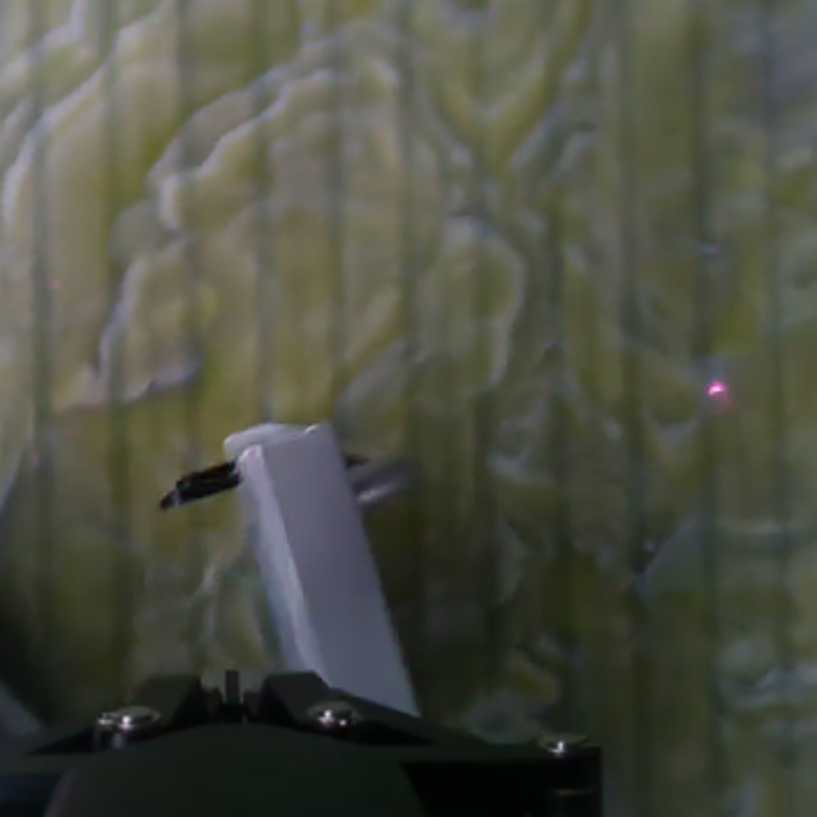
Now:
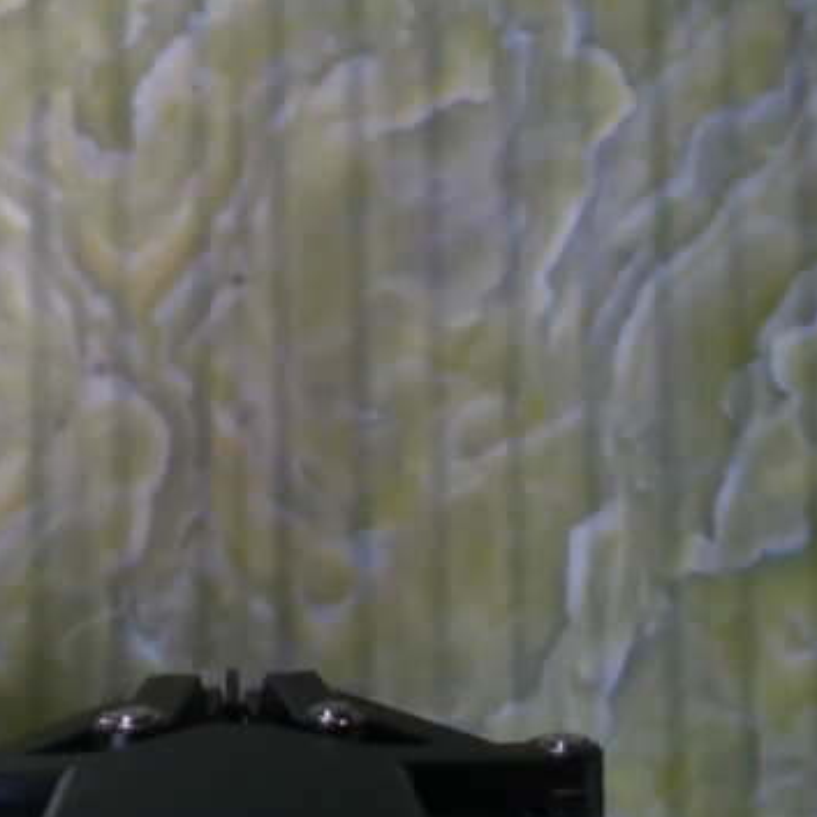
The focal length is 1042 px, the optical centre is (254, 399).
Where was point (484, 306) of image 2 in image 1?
[816, 147]
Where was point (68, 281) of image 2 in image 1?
[432, 133]
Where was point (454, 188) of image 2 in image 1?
[787, 36]
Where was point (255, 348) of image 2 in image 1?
[603, 191]
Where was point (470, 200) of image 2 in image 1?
[803, 47]
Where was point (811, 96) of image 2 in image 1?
out of view
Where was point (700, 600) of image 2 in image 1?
out of view
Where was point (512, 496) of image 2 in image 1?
out of view
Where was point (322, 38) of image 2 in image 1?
out of view
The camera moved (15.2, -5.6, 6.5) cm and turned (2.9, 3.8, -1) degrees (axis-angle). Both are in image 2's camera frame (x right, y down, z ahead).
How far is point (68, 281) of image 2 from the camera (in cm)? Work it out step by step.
Same point in image 1: (432, 133)
Lens distortion: small
With the camera's turn undone = (432, 133) rotated by (-2.9, -3.8, 1) degrees = (364, 193)
Parallax in x = 364 - 68 = 296 px
Pixels from centre = 364 - 254 = 110 px
Depth = (focal length × move right - pixels from centre × move ahead) / parallax = (1042 × 15.2 - 110 × 6.5) / 296 = (15838.4 - 715) / 296 = 15123.4 / 296 = 51.1 cm
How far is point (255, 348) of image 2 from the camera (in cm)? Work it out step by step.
Same point in image 1: (603, 191)
Lens distortion: small
With the camera's turn undone = (603, 191) rotated by (-2.9, -3.8, 1) degrees = (528, 254)
Parallax in x = 528 - 255 = 273 px
Pixels from centre = 528 - 254 = 274 px
Depth = (focal length × move right - pixels from centre × move ahead) / parallax = (1042 × 15.2 - 274 × 6.5) / 273 = (15838.4 - 1781) / 273 = 14057.4 / 273 = 51.5 cm
